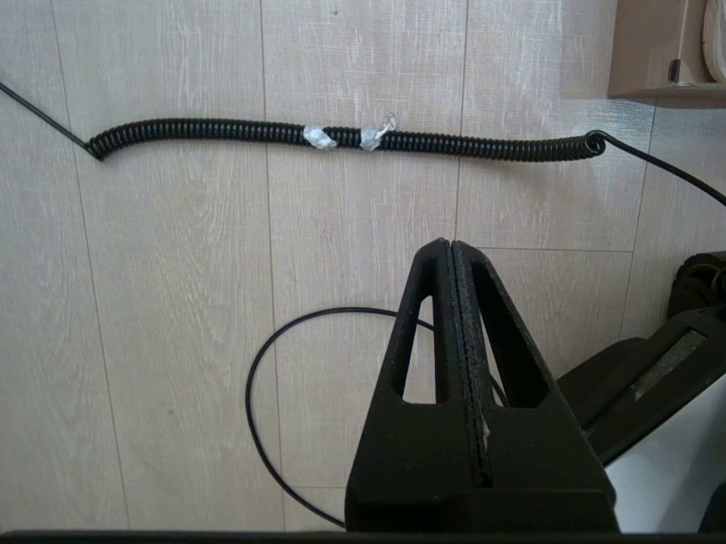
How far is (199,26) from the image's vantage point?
51.4cm

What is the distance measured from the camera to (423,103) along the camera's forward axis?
514mm

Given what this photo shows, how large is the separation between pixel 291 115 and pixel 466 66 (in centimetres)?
18.9

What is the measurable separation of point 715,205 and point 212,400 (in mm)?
639

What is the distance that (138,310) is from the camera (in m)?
0.611

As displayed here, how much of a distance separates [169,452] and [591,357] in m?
0.545

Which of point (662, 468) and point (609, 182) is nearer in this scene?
point (662, 468)

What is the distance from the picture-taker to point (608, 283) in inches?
21.58

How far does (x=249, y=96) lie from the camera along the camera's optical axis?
0.529 meters

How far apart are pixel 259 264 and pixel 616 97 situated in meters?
0.430

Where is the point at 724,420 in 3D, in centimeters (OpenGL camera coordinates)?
(26.2, -10.8, -32.9)

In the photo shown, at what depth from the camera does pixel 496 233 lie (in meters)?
0.545

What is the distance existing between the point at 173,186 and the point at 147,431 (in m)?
0.321

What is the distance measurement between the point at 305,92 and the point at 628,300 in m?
0.434

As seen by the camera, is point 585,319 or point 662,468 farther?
point 585,319

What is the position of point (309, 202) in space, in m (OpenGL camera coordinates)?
(-0.058, 0.077, -0.555)

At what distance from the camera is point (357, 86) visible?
0.516m

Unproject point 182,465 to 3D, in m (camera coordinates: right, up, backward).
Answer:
(-0.235, -0.255, -0.661)

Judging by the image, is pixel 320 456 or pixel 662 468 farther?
pixel 320 456

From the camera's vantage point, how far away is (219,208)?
0.566 metres

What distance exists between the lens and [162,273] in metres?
0.594
